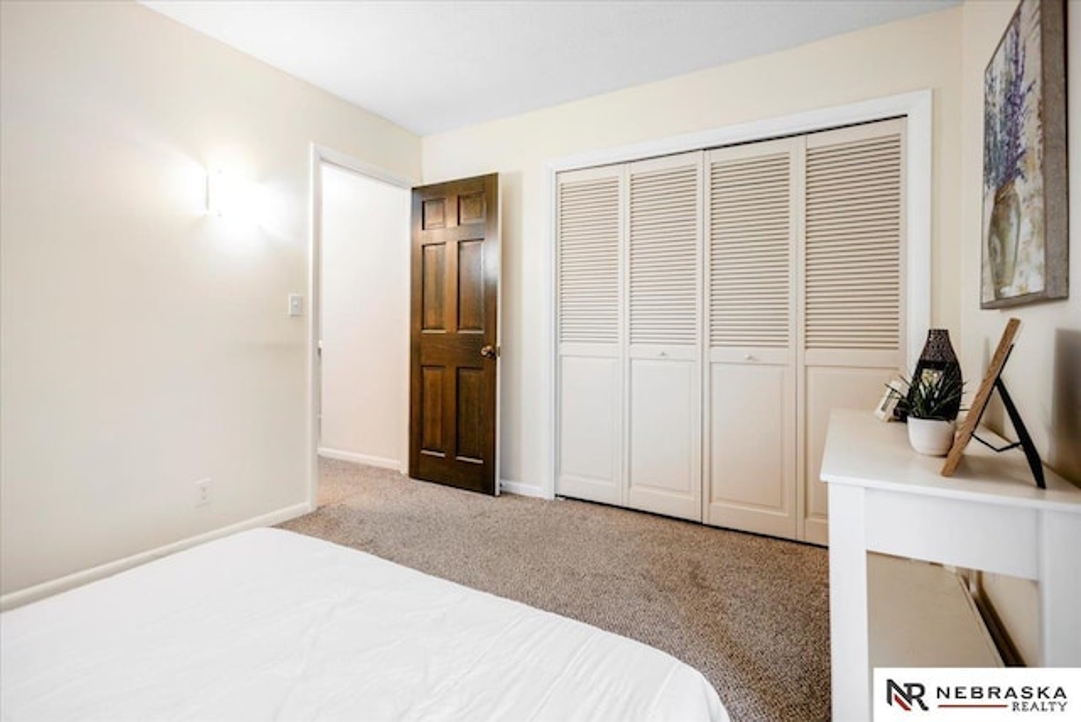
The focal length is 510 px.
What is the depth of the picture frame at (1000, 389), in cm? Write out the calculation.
Endpoints: (1020, 319), (944, 476)
True size: about 38.4 cm
Size in the image = sqrt((1020 - 944)^2 + (476 - 319)^2) = 174 px
Depth = focal length * true size / size in the image = 510 * 38.4 / 174 = 112.6 cm
